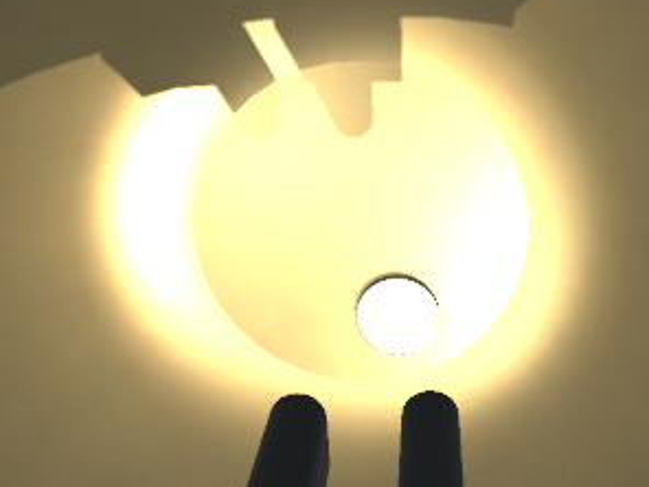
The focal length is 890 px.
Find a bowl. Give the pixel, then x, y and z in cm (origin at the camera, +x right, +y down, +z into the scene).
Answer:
(316, 119), at (-0.1, -2.6, 18.6)

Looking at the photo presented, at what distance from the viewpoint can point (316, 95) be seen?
18.4 cm

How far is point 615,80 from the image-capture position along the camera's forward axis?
164mm

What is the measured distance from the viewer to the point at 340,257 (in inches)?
7.69

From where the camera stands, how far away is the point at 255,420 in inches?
8.16

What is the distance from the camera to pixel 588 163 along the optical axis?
17.8 centimetres

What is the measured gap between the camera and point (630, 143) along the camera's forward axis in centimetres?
17.0

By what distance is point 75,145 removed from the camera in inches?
7.27

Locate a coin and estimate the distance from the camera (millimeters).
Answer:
(397, 314), 196 millimeters
